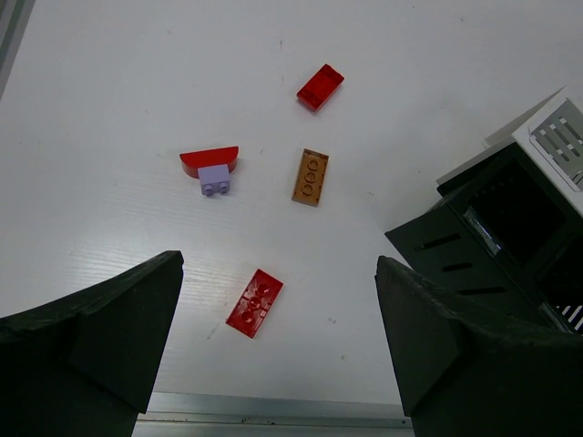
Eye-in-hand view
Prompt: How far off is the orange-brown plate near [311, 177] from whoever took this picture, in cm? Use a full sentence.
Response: From where the picture was taken, the orange-brown plate near [311, 177] is about 42.3 centimeters away.

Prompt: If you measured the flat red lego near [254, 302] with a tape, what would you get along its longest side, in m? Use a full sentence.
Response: Measured end to end, the flat red lego near [254, 302] is approximately 0.063 meters.

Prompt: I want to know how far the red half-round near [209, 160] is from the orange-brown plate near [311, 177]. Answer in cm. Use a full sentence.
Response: The real-world distance between the red half-round near [209, 160] and the orange-brown plate near [311, 177] is approximately 11.8 centimeters.

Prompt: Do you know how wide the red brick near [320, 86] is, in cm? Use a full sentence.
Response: From the image, the width of the red brick near [320, 86] is estimated at 3.4 centimeters.

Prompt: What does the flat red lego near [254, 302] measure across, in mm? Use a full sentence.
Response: The real width of the flat red lego near [254, 302] is roughly 31 millimeters.

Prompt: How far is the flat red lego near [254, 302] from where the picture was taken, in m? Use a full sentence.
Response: Seen from the camera, the flat red lego near [254, 302] lies at a depth of 0.369 meters.

